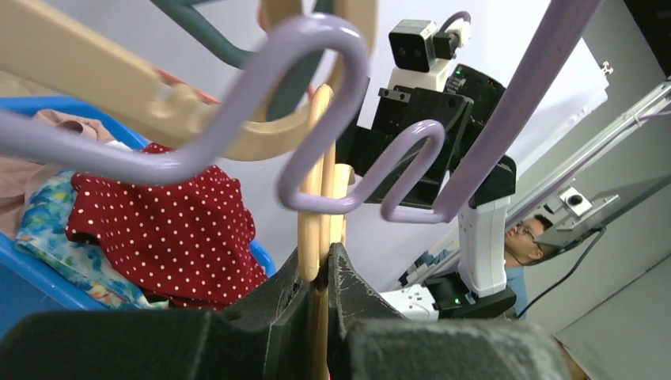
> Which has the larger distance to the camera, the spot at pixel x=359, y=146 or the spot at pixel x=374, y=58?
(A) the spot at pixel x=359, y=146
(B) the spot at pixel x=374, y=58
B
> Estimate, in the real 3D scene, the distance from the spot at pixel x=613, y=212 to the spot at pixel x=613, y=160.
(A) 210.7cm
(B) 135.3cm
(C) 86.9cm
A
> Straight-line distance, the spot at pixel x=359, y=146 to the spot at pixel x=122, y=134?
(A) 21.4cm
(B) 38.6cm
B
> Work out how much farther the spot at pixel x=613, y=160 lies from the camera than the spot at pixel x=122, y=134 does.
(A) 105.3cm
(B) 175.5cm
B
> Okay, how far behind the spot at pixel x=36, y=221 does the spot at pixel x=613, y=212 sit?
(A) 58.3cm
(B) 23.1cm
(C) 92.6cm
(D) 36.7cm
D
